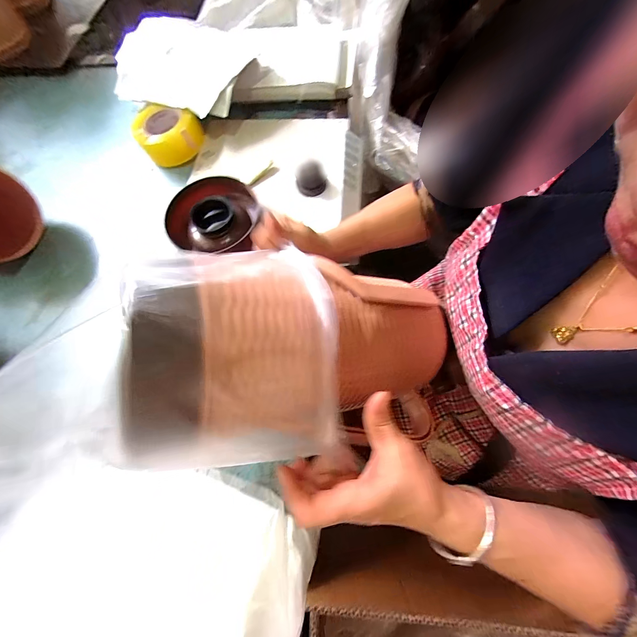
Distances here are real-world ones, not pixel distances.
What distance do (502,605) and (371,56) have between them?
85.2 centimetres

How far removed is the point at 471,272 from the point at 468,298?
0.086 ft

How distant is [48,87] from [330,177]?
28.26 inches

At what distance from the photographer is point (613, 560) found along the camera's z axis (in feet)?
0.695

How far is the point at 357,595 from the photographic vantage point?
0.300 metres

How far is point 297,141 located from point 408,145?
22.6 cm

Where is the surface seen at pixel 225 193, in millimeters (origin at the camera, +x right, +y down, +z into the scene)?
(-167, -225, 497)

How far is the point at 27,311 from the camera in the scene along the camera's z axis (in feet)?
1.483

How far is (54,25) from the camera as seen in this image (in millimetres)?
685

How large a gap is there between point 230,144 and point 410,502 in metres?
0.653

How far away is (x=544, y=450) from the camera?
0.742 ft

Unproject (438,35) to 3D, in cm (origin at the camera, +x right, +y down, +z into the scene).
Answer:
(24.6, -58.2, 56.8)

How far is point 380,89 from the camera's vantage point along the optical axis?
1.773 ft

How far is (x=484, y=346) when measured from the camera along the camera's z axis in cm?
23.9

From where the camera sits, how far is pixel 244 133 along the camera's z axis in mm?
564

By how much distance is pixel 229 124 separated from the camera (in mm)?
552

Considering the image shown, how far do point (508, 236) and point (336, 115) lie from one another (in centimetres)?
50.5

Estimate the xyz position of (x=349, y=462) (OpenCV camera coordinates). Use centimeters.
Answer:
(2.8, 12.9, 24.8)

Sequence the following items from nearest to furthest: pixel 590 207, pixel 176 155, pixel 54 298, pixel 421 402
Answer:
1. pixel 590 207
2. pixel 421 402
3. pixel 54 298
4. pixel 176 155

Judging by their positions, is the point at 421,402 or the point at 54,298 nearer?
the point at 421,402

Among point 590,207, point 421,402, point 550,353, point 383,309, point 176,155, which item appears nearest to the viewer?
point 590,207

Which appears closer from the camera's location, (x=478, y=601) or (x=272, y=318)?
(x=272, y=318)

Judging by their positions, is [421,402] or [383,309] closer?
[383,309]
